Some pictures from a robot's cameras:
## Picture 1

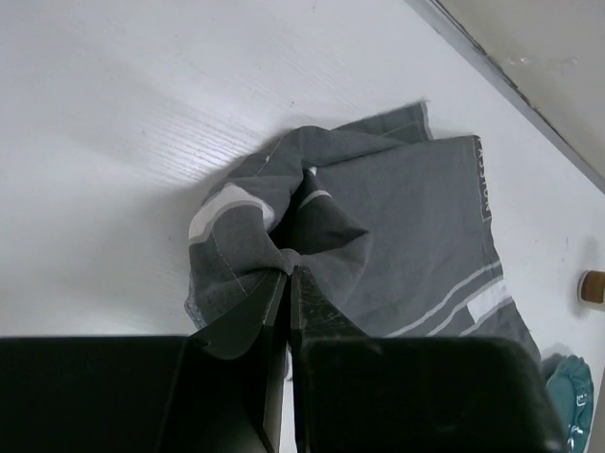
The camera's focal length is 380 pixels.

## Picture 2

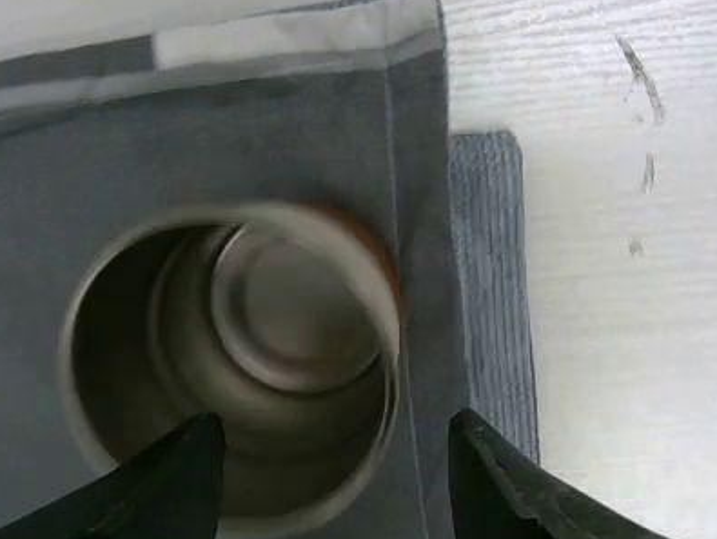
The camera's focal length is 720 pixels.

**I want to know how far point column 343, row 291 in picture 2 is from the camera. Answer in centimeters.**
24.2 cm.

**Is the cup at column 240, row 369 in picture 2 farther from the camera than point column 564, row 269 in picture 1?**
No.

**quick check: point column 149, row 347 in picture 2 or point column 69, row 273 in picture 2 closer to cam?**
Point column 149, row 347 in picture 2.

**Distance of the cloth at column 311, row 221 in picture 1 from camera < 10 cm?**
No.

